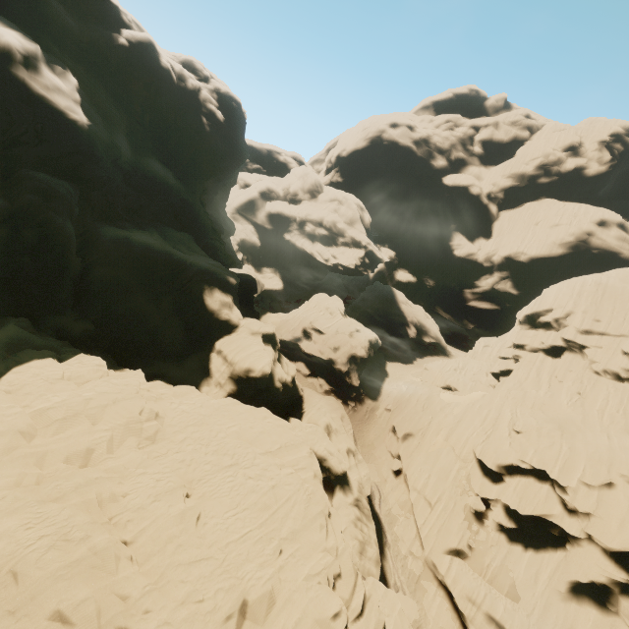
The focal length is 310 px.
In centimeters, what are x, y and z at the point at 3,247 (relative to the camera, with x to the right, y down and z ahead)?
(-2074, -449, 2097)

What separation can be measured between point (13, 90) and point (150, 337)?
64.6 feet

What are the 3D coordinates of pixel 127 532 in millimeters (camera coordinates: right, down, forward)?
(-7958, 9253, 13367)

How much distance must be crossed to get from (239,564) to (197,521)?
2.74 metres

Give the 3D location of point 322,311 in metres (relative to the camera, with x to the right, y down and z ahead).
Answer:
(1.43, -0.59, 53.84)

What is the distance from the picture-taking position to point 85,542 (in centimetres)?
1178

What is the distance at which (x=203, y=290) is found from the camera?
107 ft

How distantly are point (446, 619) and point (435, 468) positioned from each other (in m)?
11.8

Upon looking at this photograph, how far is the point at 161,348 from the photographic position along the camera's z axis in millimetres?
28844

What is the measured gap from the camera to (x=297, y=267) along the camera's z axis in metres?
70.1

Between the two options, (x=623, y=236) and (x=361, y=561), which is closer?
(x=361, y=561)

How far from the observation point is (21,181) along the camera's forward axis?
23266mm

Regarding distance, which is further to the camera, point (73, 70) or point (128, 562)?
point (73, 70)

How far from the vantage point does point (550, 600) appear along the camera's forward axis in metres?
23.6

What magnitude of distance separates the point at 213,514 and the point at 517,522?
27009 mm

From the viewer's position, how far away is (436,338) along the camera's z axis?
68.7m

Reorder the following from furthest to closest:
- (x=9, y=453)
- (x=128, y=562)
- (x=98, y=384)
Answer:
(x=98, y=384) > (x=9, y=453) > (x=128, y=562)

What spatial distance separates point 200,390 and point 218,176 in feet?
103

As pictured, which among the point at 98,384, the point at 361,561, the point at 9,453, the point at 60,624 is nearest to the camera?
the point at 60,624

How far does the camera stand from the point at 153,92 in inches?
1464

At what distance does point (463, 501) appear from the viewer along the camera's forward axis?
30.5 meters

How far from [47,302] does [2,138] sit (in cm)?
1172

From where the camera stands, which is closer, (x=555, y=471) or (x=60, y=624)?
(x=60, y=624)
